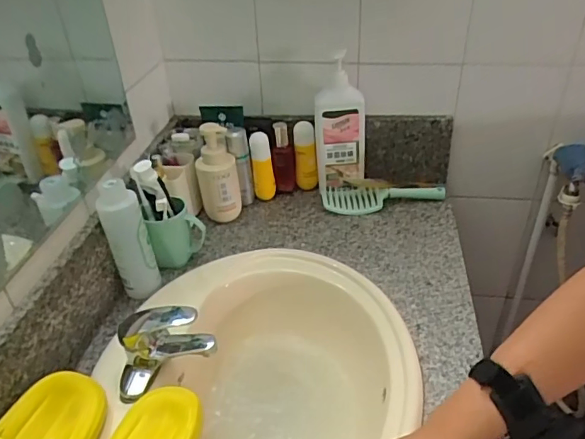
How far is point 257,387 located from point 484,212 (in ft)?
2.147

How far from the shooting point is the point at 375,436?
657 mm

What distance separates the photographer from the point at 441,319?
755mm

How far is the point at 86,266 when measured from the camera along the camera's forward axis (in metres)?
0.738

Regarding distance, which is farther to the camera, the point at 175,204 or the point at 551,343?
the point at 175,204

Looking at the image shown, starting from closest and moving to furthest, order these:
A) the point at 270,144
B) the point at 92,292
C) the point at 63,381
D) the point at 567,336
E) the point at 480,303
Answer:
1. the point at 567,336
2. the point at 63,381
3. the point at 92,292
4. the point at 270,144
5. the point at 480,303

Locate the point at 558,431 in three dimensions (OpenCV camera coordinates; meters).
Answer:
(0.222, 0.177, 0.403)

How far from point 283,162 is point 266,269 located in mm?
247

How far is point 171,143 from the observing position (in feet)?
3.179

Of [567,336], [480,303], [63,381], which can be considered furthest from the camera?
[480,303]

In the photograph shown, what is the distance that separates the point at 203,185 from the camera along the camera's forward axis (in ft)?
3.088

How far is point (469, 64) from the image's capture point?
0.927m

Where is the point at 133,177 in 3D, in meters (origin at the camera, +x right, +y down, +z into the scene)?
(-0.265, -0.070, 0.838)

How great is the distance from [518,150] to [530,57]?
0.208 m

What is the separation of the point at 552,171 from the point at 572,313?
2.257ft

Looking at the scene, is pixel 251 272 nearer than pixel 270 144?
Yes

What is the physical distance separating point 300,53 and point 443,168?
387mm

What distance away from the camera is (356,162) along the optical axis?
39.46 inches

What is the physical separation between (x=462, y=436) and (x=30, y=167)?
39.85 inches

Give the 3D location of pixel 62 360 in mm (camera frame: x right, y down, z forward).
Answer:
(-316, 194, 691)

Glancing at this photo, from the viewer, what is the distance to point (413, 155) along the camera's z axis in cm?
104.3

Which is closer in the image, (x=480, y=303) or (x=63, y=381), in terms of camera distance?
(x=63, y=381)

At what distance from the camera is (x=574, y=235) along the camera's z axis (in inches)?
39.24
